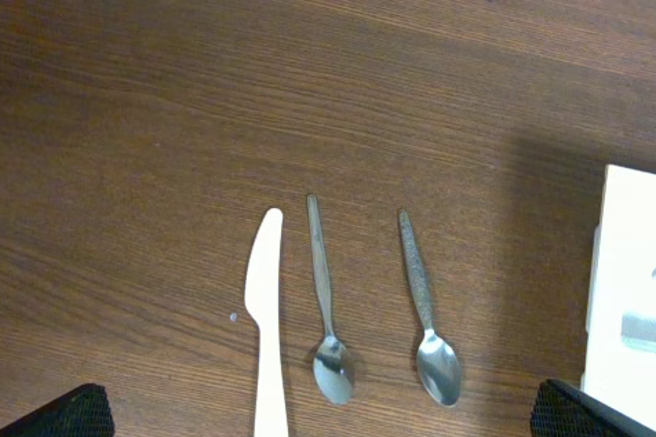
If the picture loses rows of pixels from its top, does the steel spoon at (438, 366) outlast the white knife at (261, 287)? Yes
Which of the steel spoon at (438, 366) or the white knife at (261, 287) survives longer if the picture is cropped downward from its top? The steel spoon
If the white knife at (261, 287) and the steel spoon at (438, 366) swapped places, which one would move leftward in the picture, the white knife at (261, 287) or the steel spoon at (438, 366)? The steel spoon
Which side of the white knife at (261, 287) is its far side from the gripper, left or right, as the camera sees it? Left
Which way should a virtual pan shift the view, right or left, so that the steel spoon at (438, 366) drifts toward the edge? Left
